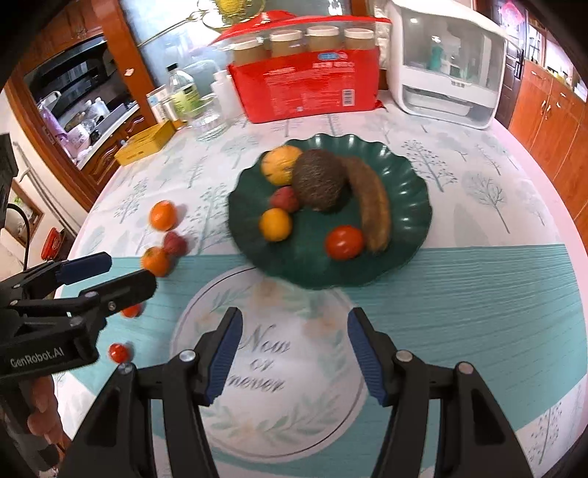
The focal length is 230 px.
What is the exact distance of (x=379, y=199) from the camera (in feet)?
0.695

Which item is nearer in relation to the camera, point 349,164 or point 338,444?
point 338,444

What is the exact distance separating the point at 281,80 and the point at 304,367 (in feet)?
1.446

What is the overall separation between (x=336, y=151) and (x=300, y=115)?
176 mm

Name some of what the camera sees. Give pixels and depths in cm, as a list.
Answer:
- brown banana (371, 206): 21.3 cm
- pale printed plate (275, 410): 16.2 cm
- rough brown fruit (319, 180): 21.8 cm
- tomato (344, 242): 20.4 cm
- green scalloped plate (411, 206): 22.4 cm
- small red apple (284, 199): 24.1 cm

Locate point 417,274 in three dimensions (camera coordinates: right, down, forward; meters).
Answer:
(0.124, 0.022, 0.204)

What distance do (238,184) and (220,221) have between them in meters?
0.055

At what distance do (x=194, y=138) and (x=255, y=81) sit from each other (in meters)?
0.218

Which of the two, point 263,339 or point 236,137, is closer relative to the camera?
point 263,339

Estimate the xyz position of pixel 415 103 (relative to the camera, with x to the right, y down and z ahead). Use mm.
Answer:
(255, -314, 345)

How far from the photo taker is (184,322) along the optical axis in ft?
0.717

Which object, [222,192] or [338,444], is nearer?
[338,444]

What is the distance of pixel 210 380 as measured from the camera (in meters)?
0.067

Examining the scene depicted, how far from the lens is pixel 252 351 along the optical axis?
0.194 metres

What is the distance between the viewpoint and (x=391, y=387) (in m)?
0.063

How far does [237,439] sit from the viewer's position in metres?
0.149

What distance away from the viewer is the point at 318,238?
0.237 meters

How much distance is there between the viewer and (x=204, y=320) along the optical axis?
217 mm
